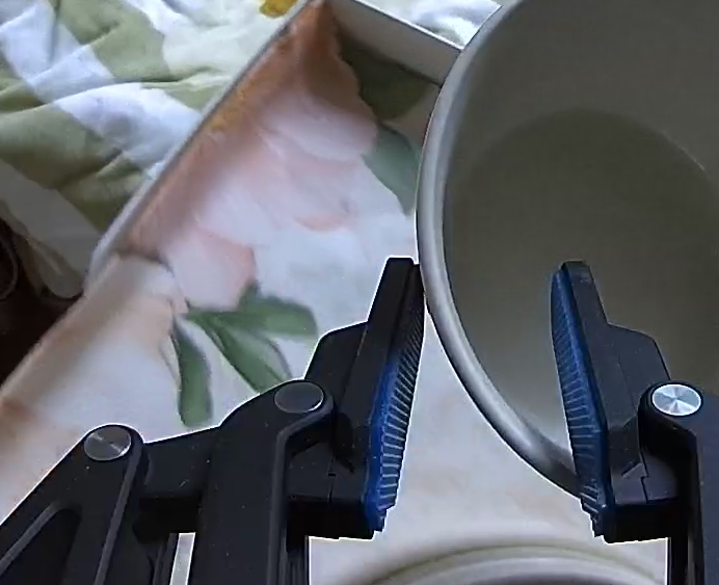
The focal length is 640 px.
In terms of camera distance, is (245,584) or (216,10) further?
(216,10)

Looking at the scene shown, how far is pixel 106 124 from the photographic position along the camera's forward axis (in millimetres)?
556

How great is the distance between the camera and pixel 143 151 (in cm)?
55.8

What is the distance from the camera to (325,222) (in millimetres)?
309

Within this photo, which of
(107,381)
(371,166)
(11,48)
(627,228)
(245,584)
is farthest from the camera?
(11,48)

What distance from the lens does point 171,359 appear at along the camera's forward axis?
28.2 cm

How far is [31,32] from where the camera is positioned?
56.4 centimetres

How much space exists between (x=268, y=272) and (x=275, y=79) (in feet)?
0.32

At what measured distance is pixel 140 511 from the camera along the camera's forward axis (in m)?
0.07

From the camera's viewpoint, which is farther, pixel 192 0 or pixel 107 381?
pixel 192 0

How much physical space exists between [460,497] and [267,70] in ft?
0.72

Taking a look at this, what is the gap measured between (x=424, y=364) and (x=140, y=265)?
13.7cm

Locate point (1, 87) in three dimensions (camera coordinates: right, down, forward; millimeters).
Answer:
(-370, -174, 551)

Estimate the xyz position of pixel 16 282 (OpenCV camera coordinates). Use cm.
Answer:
(-60.2, 1.9, 101.0)

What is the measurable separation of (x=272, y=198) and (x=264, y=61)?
0.219 feet

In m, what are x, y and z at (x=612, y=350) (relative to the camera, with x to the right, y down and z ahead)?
(0.036, 0.010, 0.087)

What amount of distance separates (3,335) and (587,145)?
3.710 feet

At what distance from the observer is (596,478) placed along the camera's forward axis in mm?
73

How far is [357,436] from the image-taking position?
79mm

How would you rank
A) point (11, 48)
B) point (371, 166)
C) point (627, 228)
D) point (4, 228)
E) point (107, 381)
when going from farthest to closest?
point (4, 228), point (11, 48), point (371, 166), point (107, 381), point (627, 228)

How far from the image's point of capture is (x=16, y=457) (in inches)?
10.07

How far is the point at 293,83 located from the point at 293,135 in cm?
2.7
